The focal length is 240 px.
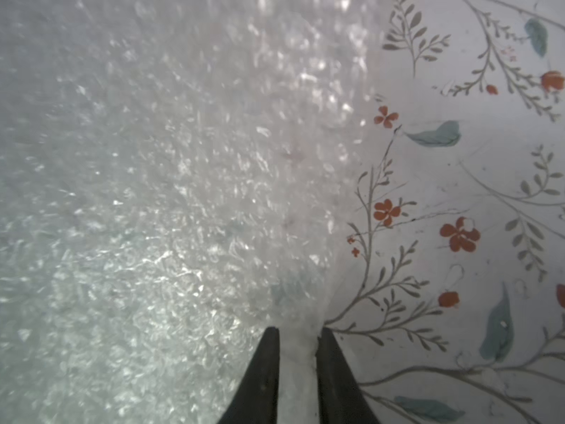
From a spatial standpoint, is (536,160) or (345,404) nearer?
(345,404)

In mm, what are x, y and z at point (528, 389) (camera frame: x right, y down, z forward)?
(106, 71, 96)

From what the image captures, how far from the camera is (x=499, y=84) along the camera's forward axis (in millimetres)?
120

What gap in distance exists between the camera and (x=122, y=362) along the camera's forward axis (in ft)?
0.407

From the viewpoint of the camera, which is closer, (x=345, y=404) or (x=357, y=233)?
(x=345, y=404)

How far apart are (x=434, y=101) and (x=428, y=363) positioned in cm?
12.4

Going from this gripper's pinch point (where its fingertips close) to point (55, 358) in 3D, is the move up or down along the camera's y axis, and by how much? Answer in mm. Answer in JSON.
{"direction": "down", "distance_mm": 20}

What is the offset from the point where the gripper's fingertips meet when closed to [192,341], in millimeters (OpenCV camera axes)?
(-51, 10, 26)

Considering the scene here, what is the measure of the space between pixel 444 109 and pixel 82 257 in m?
0.204

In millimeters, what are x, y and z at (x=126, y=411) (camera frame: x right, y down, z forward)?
(-75, 90, 121)

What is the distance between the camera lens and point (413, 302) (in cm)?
11.0

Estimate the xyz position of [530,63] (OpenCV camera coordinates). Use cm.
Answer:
(13.6, -7.6, 11.9)

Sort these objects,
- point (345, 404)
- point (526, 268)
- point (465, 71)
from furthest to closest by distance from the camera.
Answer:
1. point (465, 71)
2. point (526, 268)
3. point (345, 404)

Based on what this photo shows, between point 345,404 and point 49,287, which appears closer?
point 345,404

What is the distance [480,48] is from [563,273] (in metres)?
0.117

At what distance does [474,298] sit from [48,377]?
0.213m

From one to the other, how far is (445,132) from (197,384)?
6.86 inches

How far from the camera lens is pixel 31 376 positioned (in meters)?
0.131

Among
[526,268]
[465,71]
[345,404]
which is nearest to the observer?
[345,404]

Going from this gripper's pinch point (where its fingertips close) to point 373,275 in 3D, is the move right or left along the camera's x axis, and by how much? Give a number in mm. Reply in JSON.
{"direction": "right", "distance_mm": 38}

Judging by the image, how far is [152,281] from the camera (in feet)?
0.408

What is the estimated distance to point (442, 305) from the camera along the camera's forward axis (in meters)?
0.107

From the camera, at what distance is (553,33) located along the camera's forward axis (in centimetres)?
12.0

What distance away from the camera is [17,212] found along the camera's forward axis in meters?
0.133

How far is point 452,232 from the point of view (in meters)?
0.112

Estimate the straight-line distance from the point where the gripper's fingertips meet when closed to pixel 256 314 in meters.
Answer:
0.031

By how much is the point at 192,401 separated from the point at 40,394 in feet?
0.262
